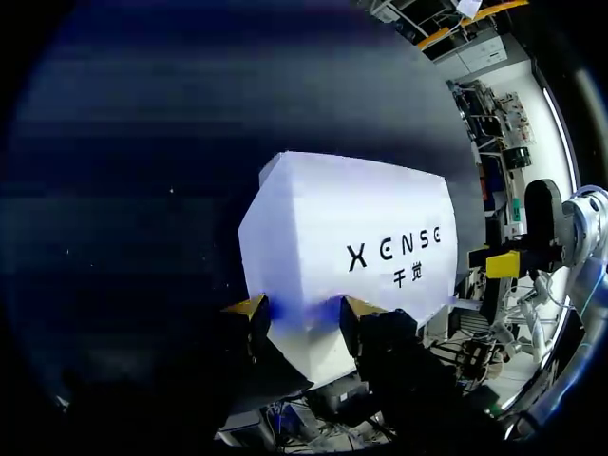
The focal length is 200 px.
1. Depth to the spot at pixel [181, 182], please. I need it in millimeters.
109 mm
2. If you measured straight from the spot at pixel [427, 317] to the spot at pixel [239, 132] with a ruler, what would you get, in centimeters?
23.7 cm
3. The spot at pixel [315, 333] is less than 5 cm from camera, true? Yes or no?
No
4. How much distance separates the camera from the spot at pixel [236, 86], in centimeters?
12.8 cm
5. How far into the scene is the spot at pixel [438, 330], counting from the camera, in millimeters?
1288 mm
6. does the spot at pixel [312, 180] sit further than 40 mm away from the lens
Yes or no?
Yes
